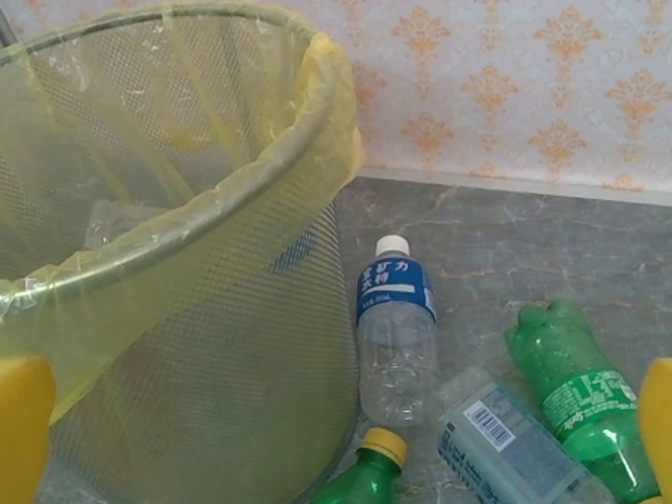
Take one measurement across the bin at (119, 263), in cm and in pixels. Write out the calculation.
Physical size ≈ 31.0 cm
Edge pixels: (114, 17), (114, 501)
Apparent size = 501 − 17 = 484 px
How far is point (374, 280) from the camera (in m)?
0.472
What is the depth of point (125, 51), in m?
0.406
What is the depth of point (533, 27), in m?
0.555
